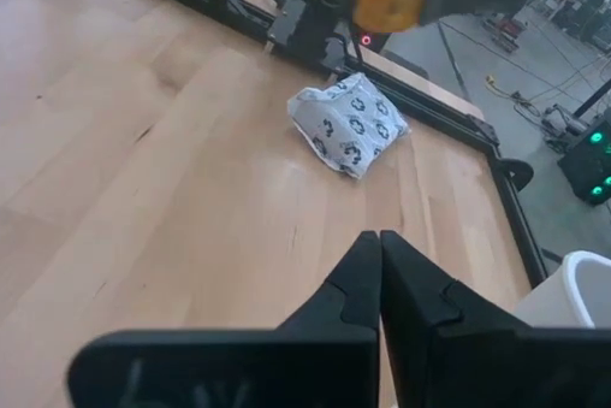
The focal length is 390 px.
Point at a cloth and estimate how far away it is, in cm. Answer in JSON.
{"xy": [349, 123], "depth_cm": 46.9}
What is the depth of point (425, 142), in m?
0.624
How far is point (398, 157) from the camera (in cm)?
55.2
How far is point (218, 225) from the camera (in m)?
0.336
